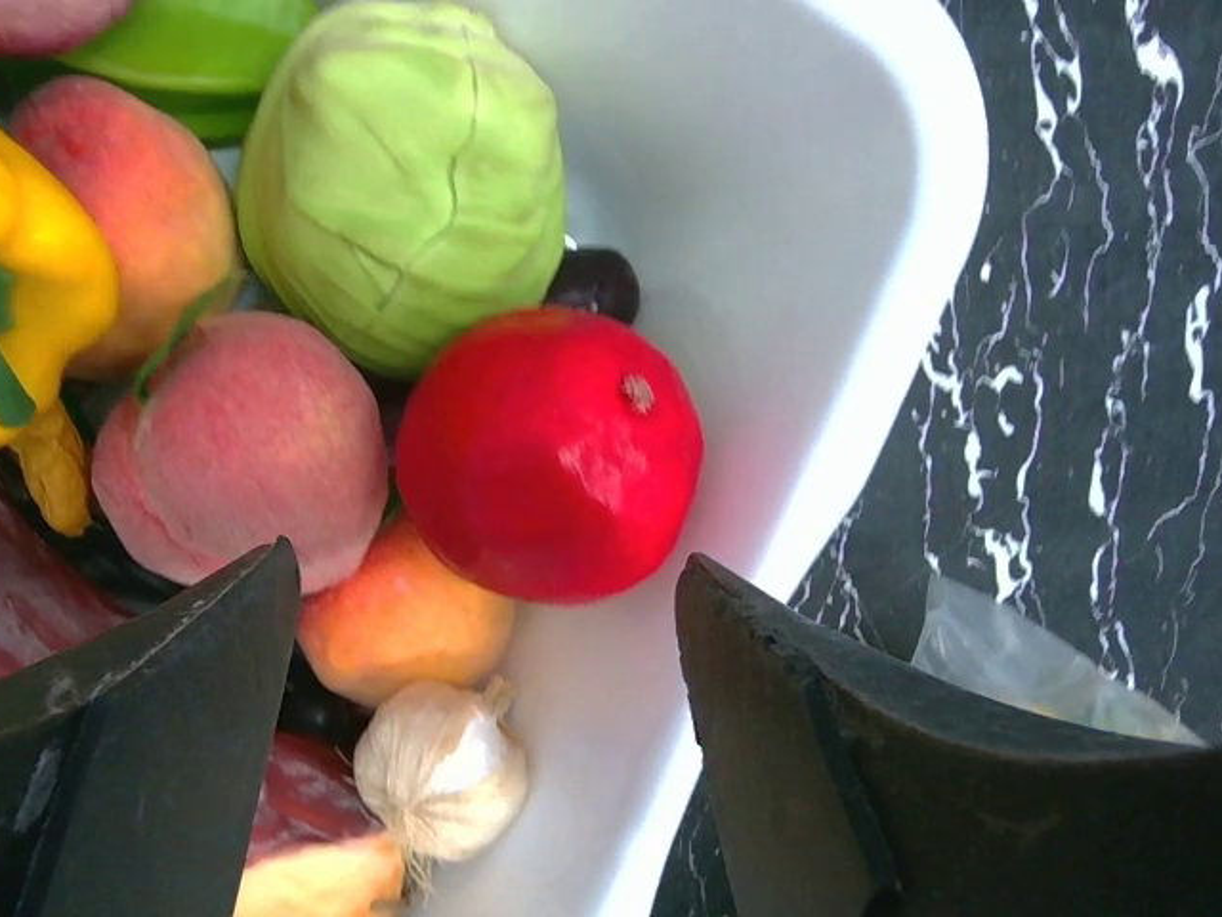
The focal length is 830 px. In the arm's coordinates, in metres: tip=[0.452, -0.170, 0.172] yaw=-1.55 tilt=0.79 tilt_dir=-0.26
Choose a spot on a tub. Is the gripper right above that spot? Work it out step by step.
Tub: at (827, 172)
Where the gripper would land: (440, 529)
Error right in the image ≈ 0.090 m
Error up in the image ≈ 0.080 m
Image right, in the arm's axes = (cos(yaw), sin(yaw)) = (cos(-1.55), sin(-1.55)) = (0.021, -1.000)
Image up, in the arm's axes = (-sin(yaw), cos(yaw)) = (1.000, 0.021)
Move = error right · image right + error up · image up = 0.090 · (0.021, -1.000) + 0.080 · (1.000, 0.021) = (0.082, -0.088) m
Target = tip + move = (0.452, -0.170) + (0.082, -0.088) = (0.534, -0.258) m
Length of the move = √(0.082² + (-0.088)²) = 0.120 m
Lined up (within 0.02 m)? 0.120 ≥ 0.02, so no
